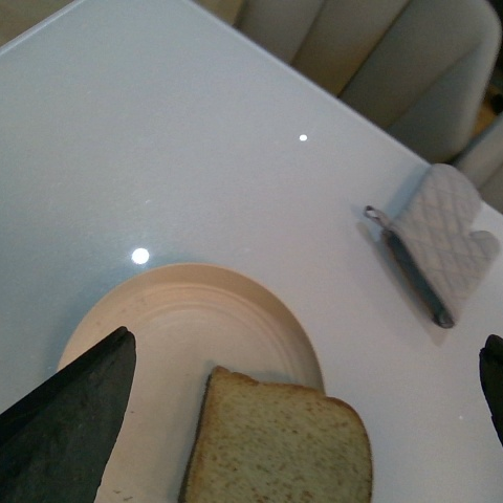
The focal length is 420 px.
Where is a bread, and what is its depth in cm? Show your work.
Location: (275, 442)
Edge pixels: (198, 434), (366, 434)
Size in the image = 366 − 198 = 168 px
Physical size ≈ 13.2 cm
Depth = focal length × physical size / size in the image = 420 × 13.2 / 168 = 33.0 cm
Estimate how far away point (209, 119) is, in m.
0.513
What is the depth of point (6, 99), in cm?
40.6
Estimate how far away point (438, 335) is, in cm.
50.2
